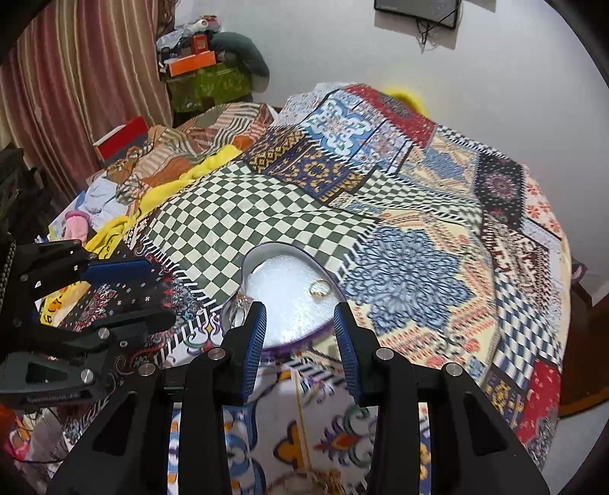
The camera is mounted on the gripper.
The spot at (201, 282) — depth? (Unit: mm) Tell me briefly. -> Estimated at 232 millimetres.
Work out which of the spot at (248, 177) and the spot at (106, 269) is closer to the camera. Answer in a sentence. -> It looks like the spot at (106, 269) is nearer.
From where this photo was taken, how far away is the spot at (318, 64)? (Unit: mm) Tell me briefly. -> Somewhere near 1052 millimetres.
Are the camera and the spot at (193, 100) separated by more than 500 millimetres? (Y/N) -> Y
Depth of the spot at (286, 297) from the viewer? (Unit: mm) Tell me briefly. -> Close to 192 millimetres.
